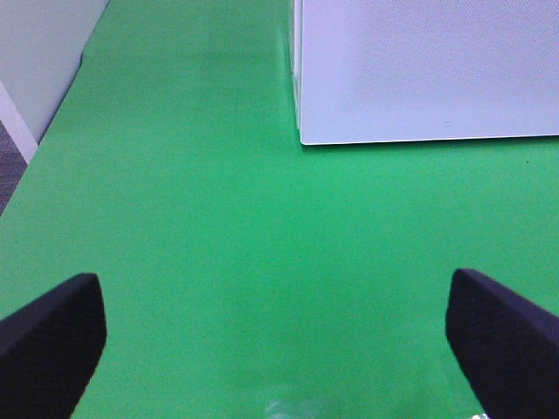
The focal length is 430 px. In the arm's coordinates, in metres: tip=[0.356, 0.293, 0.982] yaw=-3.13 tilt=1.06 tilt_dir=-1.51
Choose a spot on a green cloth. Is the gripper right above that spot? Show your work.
Green cloth: at (274, 271)
Going straight down, the gripper lands: below the picture
Gap right in the picture ≈ -0.017 m
Gap up in the picture ≈ 0.153 m
Picture right, in the arm's axes = (cos(yaw), sin(yaw)) = (cos(-3.13), sin(-3.13)) = (-1.000, -0.012)
Picture up, in the arm's axes = (-sin(yaw), cos(yaw)) = (0.012, -1.000)
Move = gap right · picture right + gap up · picture up = -0.017 · (-1.000, -0.012) + 0.153 · (0.012, -1.000) = (0.019, -0.153) m
Goal = tip + move = (0.356, 0.293) + (0.019, -0.153) = (0.375, 0.140) m
Distance to move = √(0.019² + (-0.153)²) = 0.154 m
Lined up (within 0.02 m)? 0.154 ≥ 0.02, so no
